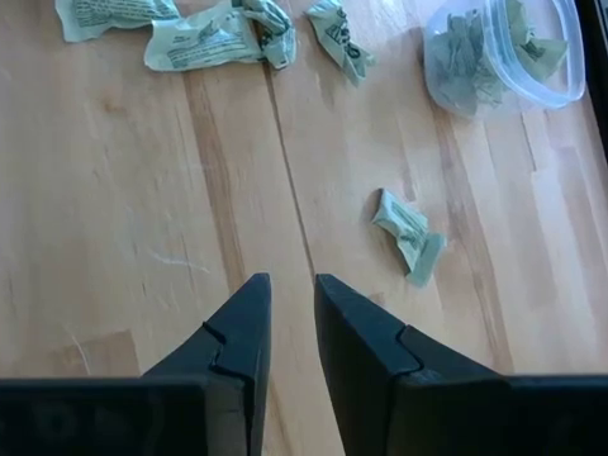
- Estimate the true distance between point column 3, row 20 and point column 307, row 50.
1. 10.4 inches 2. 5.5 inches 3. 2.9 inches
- 2
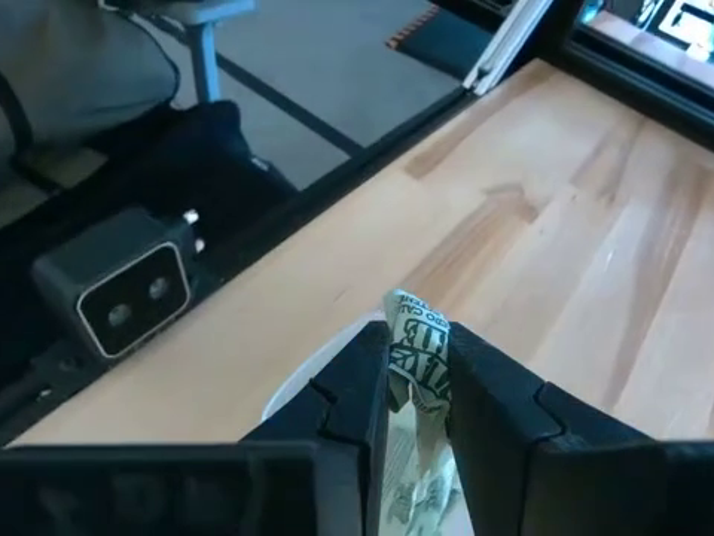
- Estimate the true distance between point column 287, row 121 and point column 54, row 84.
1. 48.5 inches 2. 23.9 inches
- 1
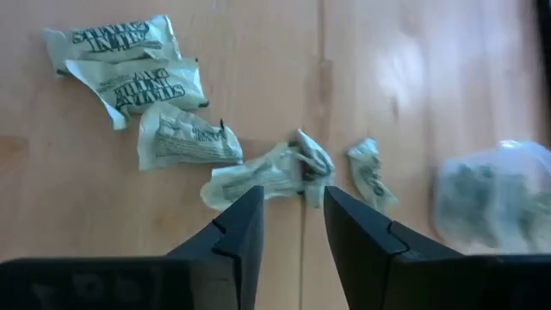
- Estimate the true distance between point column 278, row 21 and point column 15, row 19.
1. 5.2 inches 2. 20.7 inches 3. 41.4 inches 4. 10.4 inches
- 1
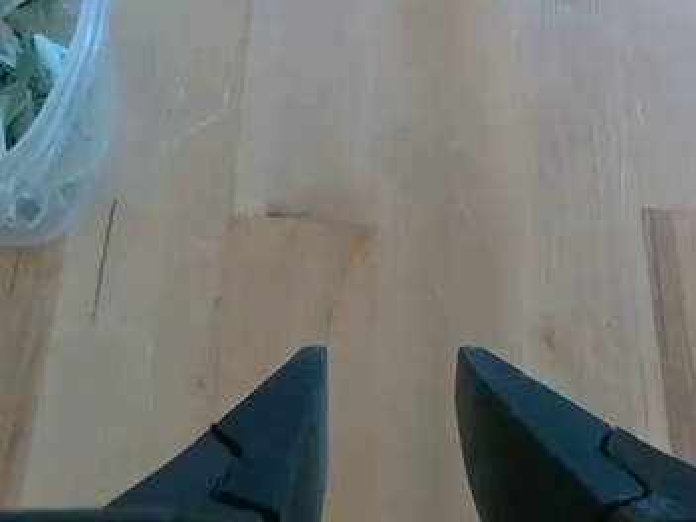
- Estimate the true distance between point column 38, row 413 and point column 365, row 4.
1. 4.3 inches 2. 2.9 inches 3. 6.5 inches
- 3
